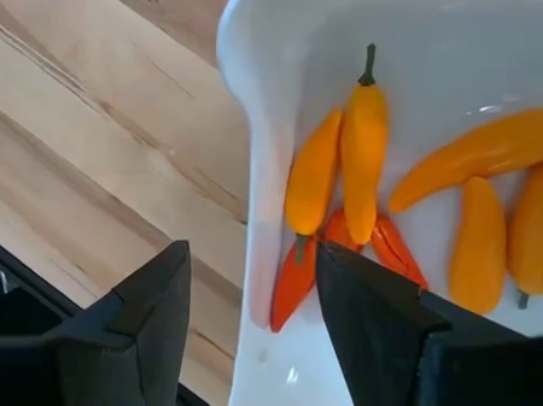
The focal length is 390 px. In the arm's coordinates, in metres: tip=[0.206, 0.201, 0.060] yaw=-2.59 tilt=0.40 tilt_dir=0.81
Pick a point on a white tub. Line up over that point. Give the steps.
White tub: at (488, 39)
Where the gripper would land: (303, 178)
Error right in the image ≈ 0.052 m
Error up in the image ≈ 0.054 m
Image right, in the arm's axes = (cos(yaw), sin(yaw)) = (cos(-2.59), sin(-2.59)) = (-0.852, -0.524)
Image up, in the arm's axes = (-sin(yaw), cos(yaw)) = (0.524, -0.852)
Move = error right × image right + error up × image up = 0.052 × (-0.852, -0.524) + 0.054 × (0.524, -0.852) = (-0.016, -0.073) m
New position = tip + move = (0.206, 0.201) + (-0.016, -0.073) = (0.190, 0.128) m
Distance to move = √((-0.016)² + (-0.073)²) = 0.075 m
Lined up already (within 0.02 m)? 0.075 ≥ 0.02, so no
